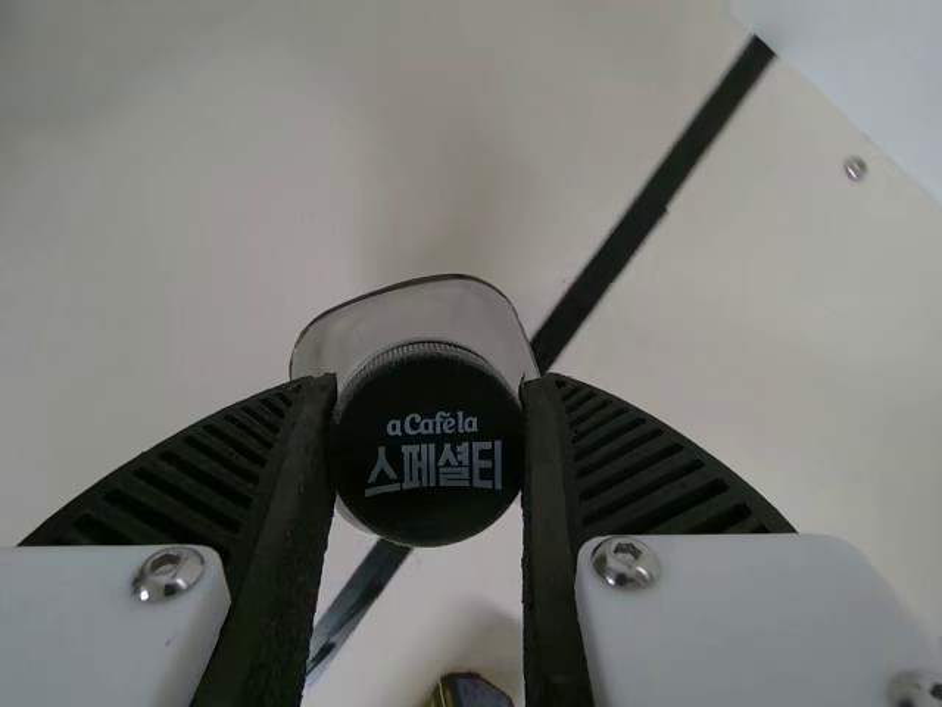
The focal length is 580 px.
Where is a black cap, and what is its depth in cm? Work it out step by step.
Location: (427, 427)
Opposite edges: (426, 342), (426, 545)
Size in the image = 545 - 342 = 203 px
Actual size ≈ 3.8 cm
Depth = focal length * actual size / size in the image = 580 * 3.8 / 203 = 10.9 cm
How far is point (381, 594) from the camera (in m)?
0.306
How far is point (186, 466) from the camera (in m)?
0.088
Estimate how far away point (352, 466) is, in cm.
10.6
